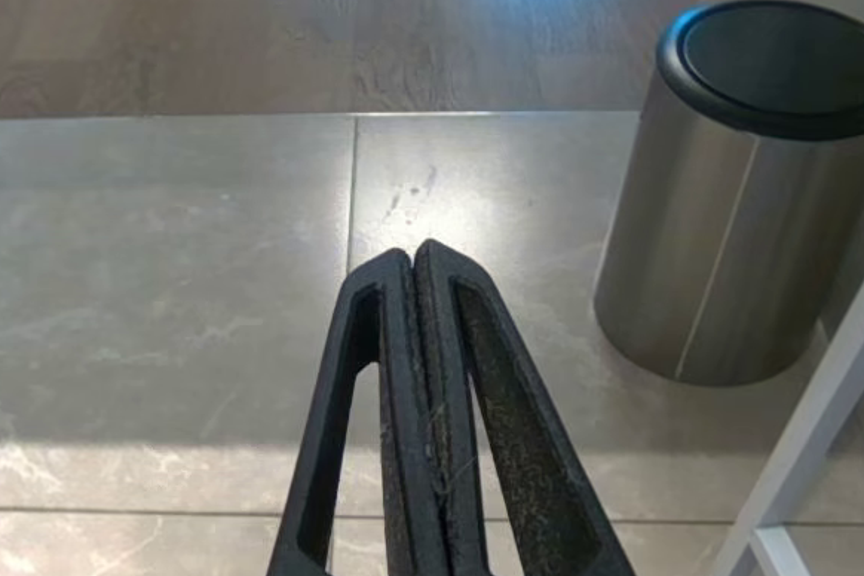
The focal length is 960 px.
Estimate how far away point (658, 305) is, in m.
0.902
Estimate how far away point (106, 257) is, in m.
1.093
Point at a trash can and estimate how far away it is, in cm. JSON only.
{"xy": [786, 85], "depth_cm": 78.0}
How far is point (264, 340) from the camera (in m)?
1.002
